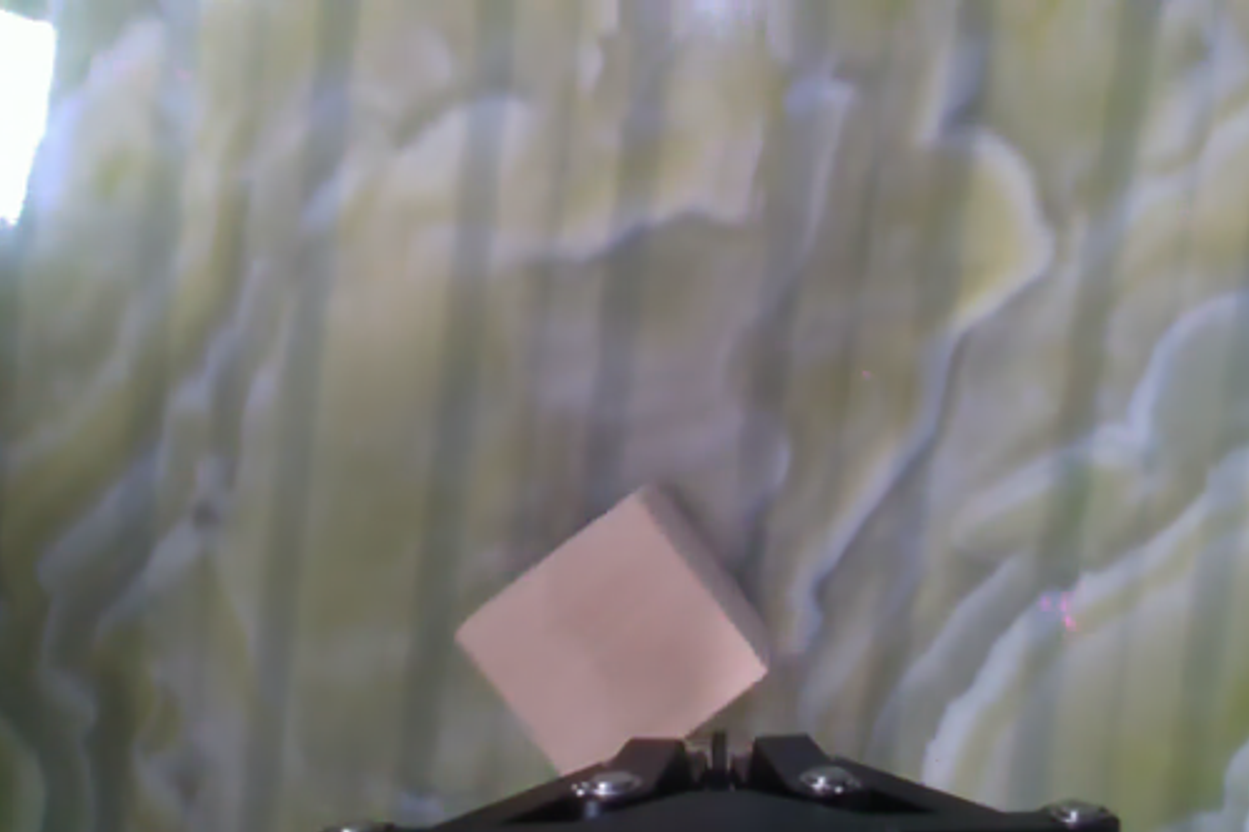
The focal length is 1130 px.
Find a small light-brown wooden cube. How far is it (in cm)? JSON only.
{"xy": [653, 662], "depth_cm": 22.9}
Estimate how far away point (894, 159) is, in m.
0.29
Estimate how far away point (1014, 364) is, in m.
0.29
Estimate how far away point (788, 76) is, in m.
0.29
